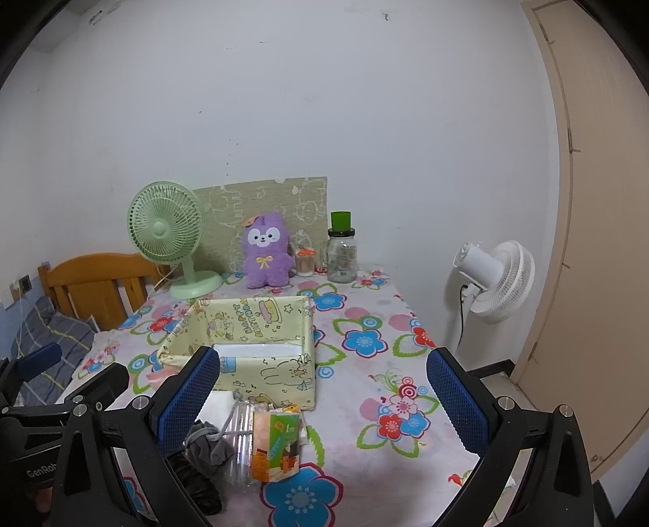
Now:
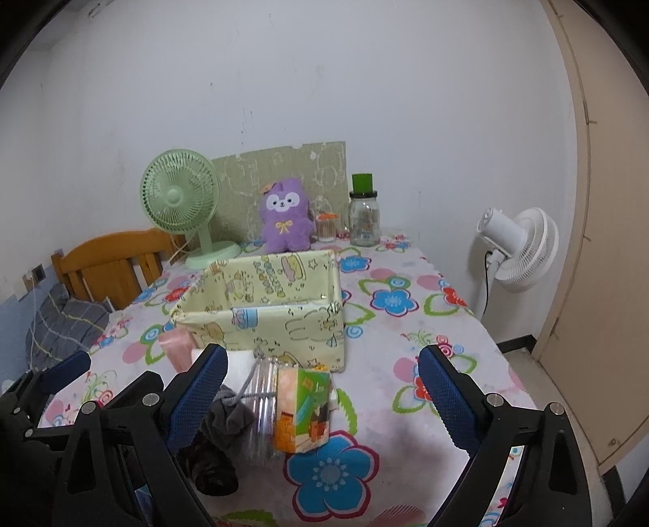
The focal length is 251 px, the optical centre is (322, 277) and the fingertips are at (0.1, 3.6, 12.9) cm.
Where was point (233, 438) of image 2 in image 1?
[216, 468]
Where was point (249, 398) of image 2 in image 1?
[230, 435]
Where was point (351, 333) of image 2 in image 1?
[322, 373]
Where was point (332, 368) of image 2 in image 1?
[303, 407]
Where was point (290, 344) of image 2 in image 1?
[265, 387]
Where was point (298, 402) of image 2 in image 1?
[271, 441]
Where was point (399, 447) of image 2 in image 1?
[362, 478]
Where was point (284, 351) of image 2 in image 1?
[260, 393]
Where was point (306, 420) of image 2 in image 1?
[278, 456]
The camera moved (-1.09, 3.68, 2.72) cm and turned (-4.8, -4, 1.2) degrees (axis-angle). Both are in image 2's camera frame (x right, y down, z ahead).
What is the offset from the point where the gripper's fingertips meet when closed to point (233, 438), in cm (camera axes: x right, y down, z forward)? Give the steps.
In image 1: (216, 468)
Lens distortion: too large to triangulate
Depth by eye: about 17.6 cm
Right of the camera: about -7.8 cm
Down from the camera: about 14.1 cm
Offset = (right, down, depth) - fingertips = (-7.8, 14.1, 17.6) - (0.1, 3.6, 12.9) = (-7.9, 10.5, 4.7) cm
Between the fingers? no
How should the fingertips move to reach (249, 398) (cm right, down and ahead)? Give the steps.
In image 1: (230, 435)
Lens distortion: too large to triangulate
Depth by eye: about 19.5 cm
Right of the camera: about -6.4 cm
Down from the camera: about 10.6 cm
Offset = (right, down, depth) - fingertips = (-6.4, 10.6, 19.5) - (0.1, 3.6, 12.9) = (-6.5, 7.0, 6.6) cm
Between the fingers? no
